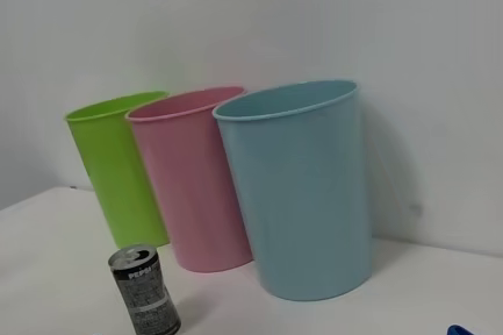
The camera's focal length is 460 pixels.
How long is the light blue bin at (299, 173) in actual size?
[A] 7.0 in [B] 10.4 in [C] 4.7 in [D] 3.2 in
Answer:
B
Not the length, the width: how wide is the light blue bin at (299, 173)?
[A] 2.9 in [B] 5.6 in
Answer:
B
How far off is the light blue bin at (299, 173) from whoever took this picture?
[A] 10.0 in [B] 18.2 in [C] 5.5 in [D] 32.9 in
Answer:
B
